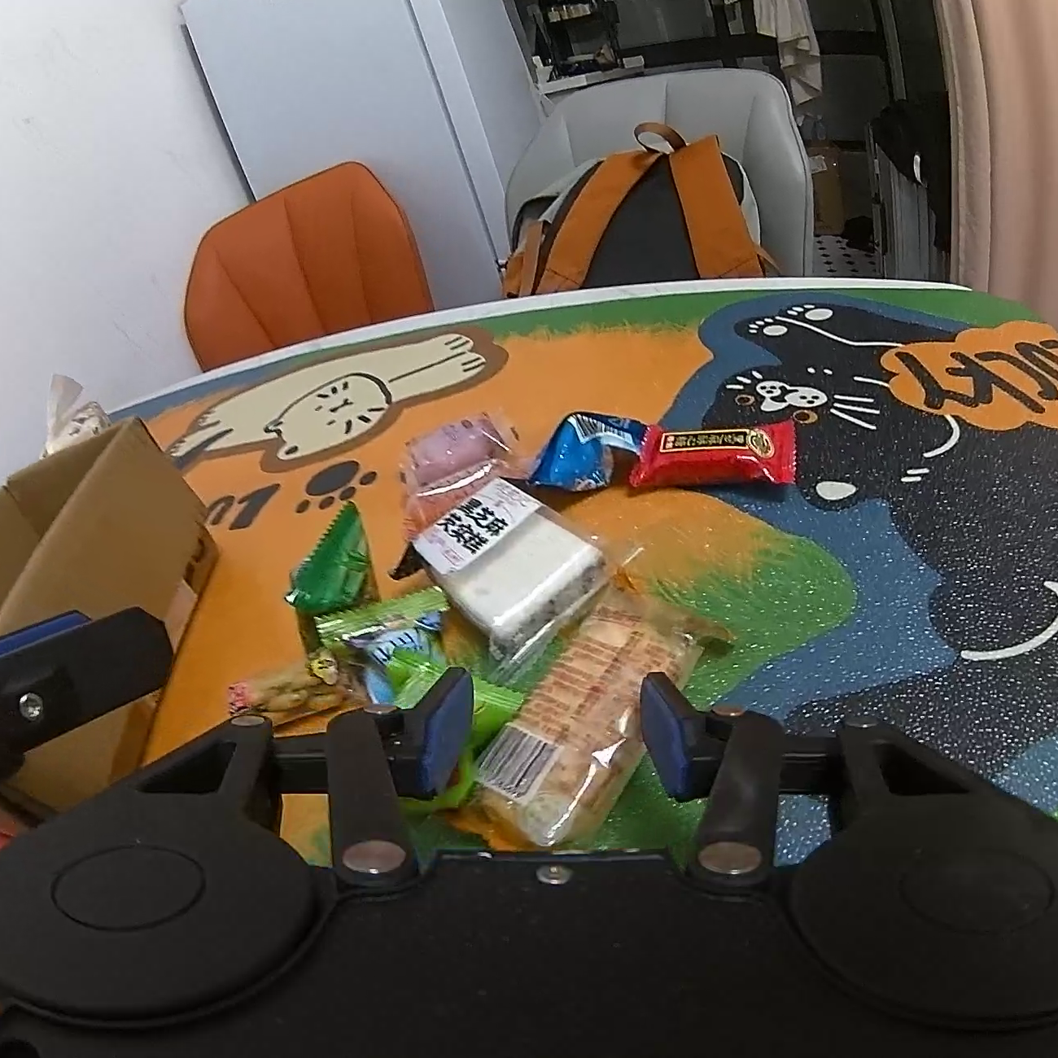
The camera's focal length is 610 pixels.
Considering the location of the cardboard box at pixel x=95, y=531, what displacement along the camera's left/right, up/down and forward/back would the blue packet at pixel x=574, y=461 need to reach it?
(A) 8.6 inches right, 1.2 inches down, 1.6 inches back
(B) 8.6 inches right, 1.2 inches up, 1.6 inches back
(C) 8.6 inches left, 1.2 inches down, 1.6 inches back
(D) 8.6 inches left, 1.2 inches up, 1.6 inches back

(C) 8.6 inches left, 1.2 inches down, 1.6 inches back

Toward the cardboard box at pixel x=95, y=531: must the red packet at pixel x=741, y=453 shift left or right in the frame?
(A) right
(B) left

(B) left

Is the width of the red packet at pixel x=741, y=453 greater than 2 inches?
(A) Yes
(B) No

(B) No

